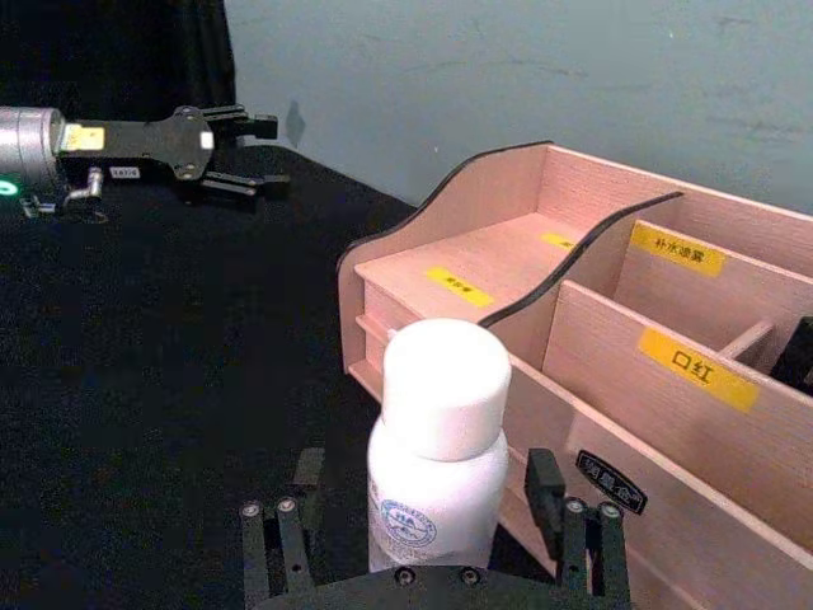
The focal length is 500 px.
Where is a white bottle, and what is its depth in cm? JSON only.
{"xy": [438, 447], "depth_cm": 13.4}
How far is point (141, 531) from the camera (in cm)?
24.6
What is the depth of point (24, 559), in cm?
23.2
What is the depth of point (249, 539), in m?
0.13
